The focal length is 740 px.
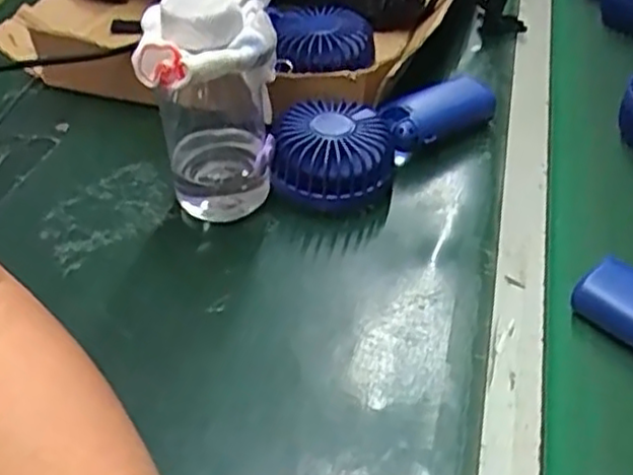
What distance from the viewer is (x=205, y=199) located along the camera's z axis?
499mm

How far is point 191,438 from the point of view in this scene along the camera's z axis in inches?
15.35

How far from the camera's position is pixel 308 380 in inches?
16.15

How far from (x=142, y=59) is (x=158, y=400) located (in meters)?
0.185

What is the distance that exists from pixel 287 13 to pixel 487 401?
345 millimetres

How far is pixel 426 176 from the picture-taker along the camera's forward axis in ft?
1.767

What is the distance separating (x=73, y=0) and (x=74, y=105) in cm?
14.0

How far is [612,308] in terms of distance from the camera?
0.430 metres

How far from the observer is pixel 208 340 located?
0.430m

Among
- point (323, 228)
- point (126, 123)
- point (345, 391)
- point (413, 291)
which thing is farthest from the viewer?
point (126, 123)

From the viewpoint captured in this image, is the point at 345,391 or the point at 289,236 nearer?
the point at 345,391

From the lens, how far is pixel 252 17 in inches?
17.19

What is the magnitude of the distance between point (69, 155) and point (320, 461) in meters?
0.304

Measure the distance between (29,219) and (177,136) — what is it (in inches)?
4.69

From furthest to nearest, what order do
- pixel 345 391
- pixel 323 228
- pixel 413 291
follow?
1. pixel 323 228
2. pixel 413 291
3. pixel 345 391

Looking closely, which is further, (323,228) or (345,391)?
(323,228)

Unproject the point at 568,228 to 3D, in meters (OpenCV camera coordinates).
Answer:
(0.268, -0.009, 0.770)

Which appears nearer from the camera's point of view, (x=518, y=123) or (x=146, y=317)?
(x=146, y=317)

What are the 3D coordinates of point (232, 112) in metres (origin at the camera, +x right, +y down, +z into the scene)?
(-0.054, -0.081, 0.480)

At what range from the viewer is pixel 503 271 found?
0.477m

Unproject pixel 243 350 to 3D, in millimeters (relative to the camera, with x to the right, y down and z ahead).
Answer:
(-41, 65, 426)

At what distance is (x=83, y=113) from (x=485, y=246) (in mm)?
326

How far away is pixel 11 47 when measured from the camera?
61.1cm
